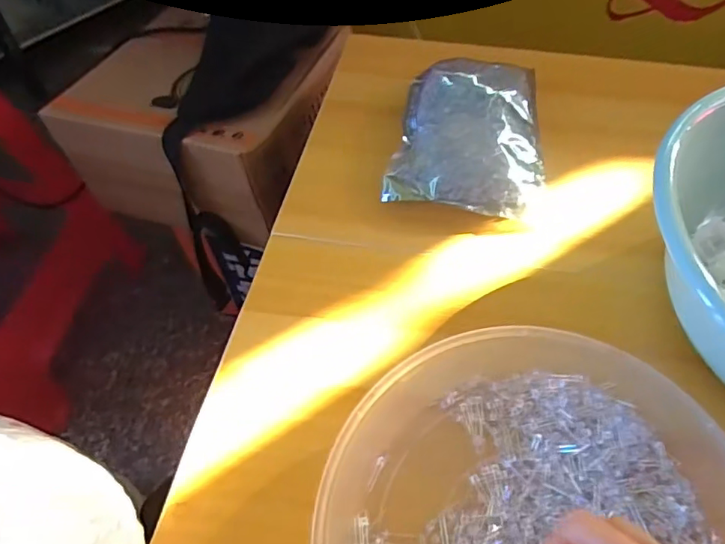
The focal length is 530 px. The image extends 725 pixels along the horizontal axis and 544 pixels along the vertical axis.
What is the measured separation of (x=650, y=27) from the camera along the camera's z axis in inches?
33.07

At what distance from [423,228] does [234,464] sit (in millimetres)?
222

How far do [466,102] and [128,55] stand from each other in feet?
1.533

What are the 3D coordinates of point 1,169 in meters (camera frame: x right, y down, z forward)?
(-0.488, -0.139, 0.772)

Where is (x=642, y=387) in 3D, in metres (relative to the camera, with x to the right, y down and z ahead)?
(0.168, 0.069, 0.304)

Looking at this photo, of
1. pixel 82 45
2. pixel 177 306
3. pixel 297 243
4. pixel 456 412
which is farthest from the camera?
pixel 82 45

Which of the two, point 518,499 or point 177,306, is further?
point 177,306

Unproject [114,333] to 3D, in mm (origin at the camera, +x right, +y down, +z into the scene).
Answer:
(-441, 109, 998)

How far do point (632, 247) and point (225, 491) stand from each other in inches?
12.55

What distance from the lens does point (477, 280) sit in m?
0.390

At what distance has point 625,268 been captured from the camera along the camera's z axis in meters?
0.369

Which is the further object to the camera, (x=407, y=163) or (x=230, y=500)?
(x=407, y=163)

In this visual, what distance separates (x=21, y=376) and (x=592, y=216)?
765 millimetres

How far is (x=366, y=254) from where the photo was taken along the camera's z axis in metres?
0.420

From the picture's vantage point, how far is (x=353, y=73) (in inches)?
21.31

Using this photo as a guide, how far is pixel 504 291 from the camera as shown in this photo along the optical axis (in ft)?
1.263

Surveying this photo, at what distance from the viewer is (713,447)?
27.8 cm

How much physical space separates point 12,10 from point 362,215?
1245 millimetres

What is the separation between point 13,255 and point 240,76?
737mm

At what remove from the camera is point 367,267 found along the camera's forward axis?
412 millimetres

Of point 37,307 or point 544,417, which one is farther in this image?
point 37,307

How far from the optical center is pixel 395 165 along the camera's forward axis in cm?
44.6

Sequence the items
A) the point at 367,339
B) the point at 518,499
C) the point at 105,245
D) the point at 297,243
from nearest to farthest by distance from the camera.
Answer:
the point at 518,499 → the point at 367,339 → the point at 297,243 → the point at 105,245
